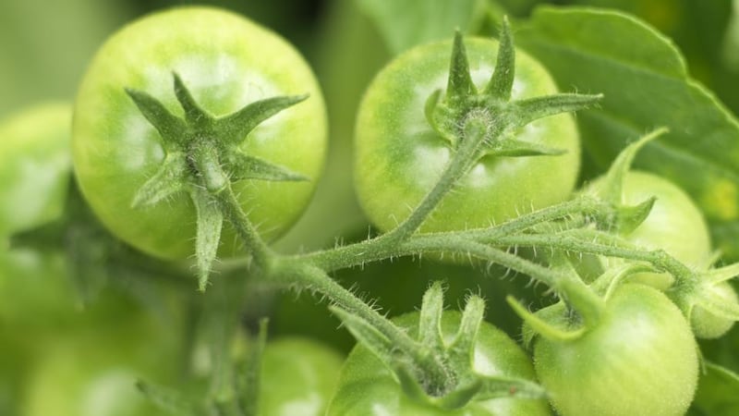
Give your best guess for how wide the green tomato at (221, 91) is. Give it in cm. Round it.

4

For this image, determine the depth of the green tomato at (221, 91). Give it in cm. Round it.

24

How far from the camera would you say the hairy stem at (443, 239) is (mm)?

231

